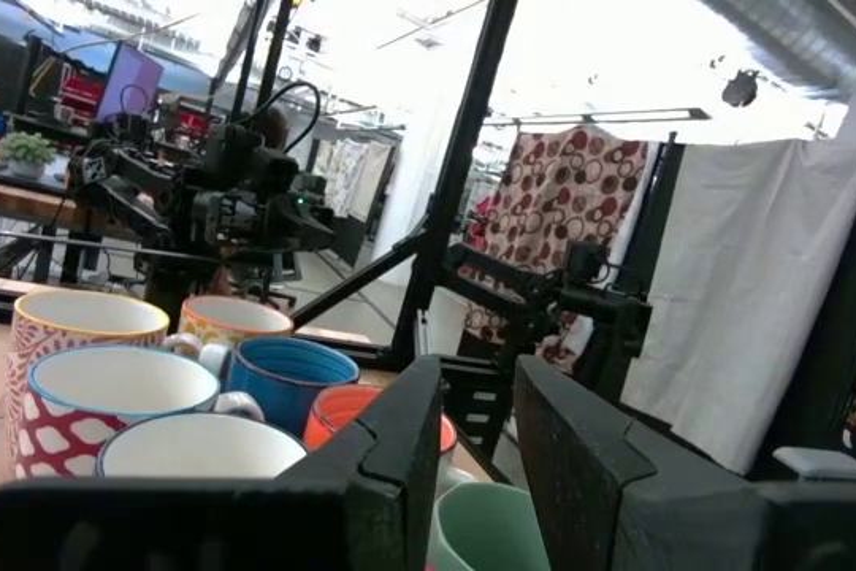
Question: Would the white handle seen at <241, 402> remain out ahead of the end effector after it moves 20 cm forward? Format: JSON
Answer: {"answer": false}

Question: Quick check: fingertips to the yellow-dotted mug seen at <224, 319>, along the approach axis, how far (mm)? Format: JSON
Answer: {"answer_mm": 262}

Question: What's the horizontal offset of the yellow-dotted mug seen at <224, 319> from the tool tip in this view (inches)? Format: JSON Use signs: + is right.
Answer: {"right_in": -6.8}

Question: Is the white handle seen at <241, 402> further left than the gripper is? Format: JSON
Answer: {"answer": true}

